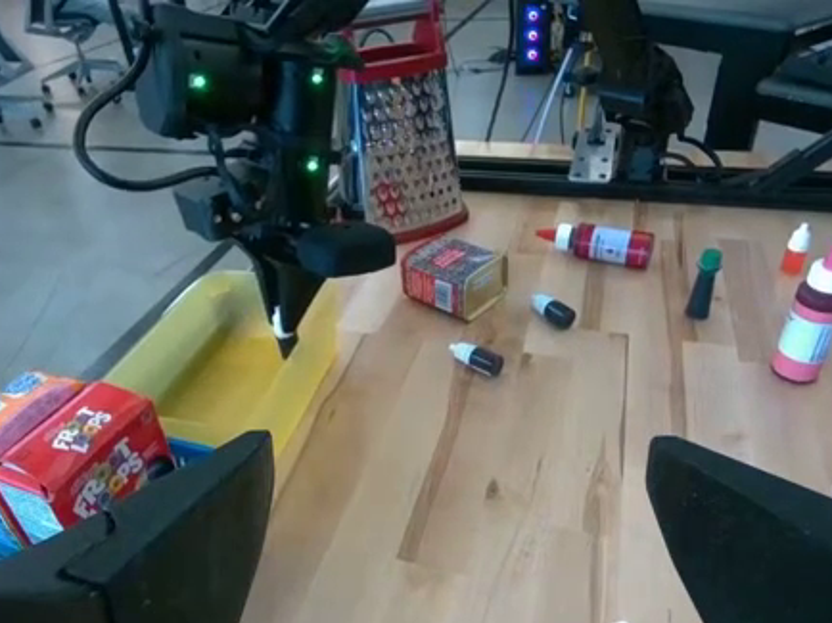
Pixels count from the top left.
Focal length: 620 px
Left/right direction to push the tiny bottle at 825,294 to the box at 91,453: left.
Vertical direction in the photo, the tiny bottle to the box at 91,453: down.
